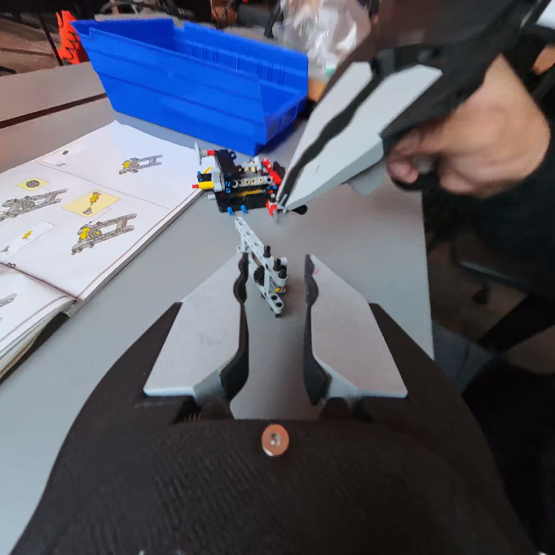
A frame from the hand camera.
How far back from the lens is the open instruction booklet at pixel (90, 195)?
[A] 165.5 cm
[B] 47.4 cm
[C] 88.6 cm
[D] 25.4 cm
D
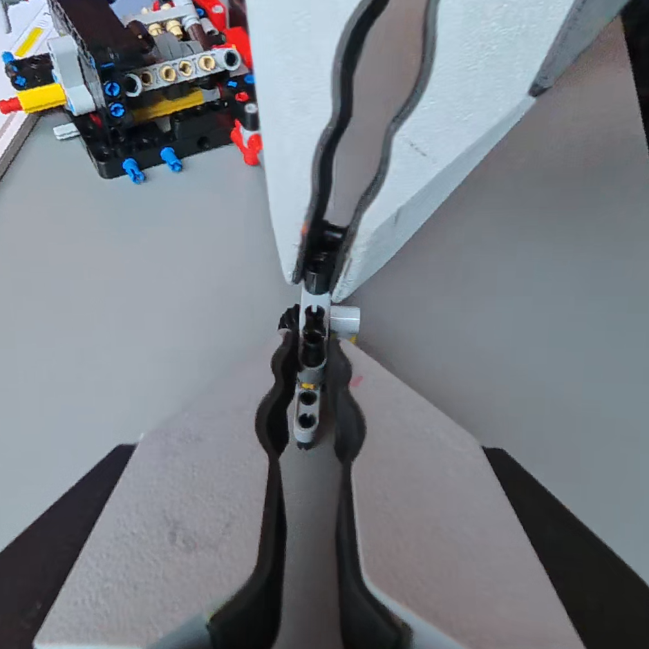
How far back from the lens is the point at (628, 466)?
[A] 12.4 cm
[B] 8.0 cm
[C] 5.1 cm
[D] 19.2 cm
D
